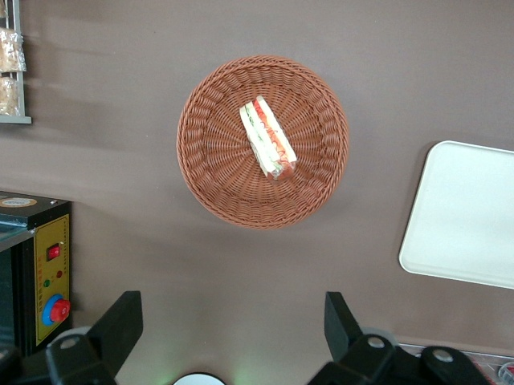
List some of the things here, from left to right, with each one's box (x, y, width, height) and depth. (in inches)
1. black yellow machine: [0, 191, 71, 164], 20.4 in
2. brown wicker basket: [177, 55, 172, 174], 22.9 in
3. wrapped sandwich: [239, 95, 57, 85], 18.7 in
4. white tray: [399, 141, 115, 148], 24.0 in

